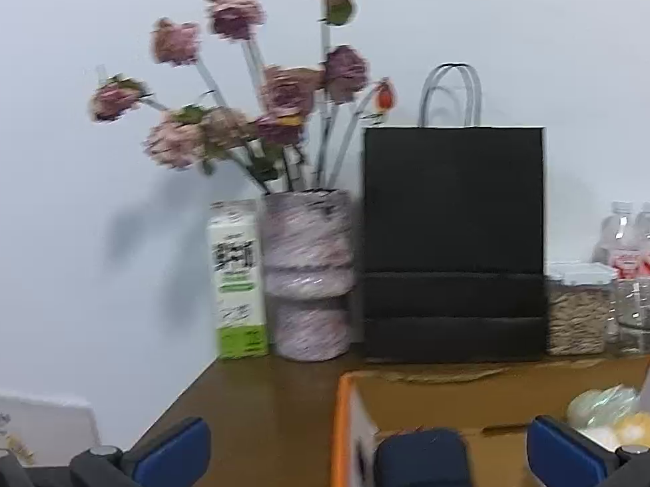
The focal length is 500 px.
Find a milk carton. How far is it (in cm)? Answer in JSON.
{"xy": [234, 225], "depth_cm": 70.0}
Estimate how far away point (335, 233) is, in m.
0.680
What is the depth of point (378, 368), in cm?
69.0
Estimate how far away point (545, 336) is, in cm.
69.6
